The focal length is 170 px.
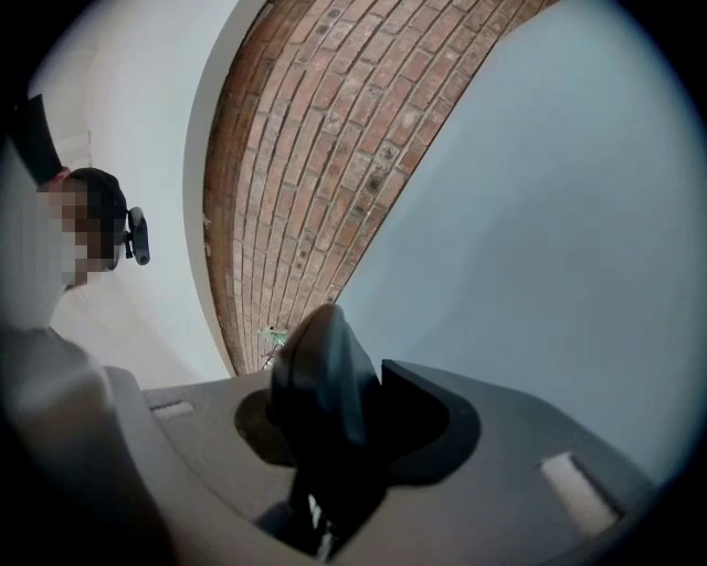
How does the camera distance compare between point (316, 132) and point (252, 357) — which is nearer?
point (316, 132)

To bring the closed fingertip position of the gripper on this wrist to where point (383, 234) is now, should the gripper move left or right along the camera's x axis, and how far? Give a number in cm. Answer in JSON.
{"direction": "right", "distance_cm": 8.4}

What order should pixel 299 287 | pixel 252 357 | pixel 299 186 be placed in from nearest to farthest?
1. pixel 299 186
2. pixel 299 287
3. pixel 252 357

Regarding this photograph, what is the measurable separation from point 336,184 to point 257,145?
286mm

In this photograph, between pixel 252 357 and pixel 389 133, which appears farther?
pixel 252 357

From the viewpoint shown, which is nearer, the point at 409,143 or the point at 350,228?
the point at 409,143

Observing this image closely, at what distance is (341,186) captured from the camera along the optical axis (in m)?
0.460

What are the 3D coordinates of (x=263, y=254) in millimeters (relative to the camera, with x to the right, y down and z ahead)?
(-382, -93, 634)

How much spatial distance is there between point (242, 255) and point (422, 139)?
78.5 centimetres

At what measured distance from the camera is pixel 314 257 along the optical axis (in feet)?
2.019

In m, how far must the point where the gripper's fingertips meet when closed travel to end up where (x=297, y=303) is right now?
0.731

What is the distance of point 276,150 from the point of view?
1.335ft

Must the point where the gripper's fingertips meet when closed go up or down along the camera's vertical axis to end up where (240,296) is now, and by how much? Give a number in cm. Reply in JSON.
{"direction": "down", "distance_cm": 5.4}

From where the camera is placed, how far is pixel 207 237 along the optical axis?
1.984ft

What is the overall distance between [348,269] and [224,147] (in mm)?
626

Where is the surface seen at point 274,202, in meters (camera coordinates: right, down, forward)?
(-0.277, -0.251, 0.506)

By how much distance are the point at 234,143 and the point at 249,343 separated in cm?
129.0

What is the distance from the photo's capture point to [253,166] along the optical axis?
0.434 metres

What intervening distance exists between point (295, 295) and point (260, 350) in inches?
32.70

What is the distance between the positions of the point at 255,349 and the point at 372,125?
1.555 metres

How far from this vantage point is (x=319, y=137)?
1.255 ft

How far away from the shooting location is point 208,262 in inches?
27.32

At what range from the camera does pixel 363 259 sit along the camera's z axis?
1.848 feet

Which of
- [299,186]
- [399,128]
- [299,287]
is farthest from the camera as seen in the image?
[299,287]

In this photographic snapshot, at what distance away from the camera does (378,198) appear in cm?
47.0

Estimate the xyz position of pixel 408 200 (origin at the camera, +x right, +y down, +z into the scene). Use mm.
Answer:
(126, -188, 382)

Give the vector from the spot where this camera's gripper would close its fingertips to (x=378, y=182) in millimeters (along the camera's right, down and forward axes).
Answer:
(69, -324, 337)
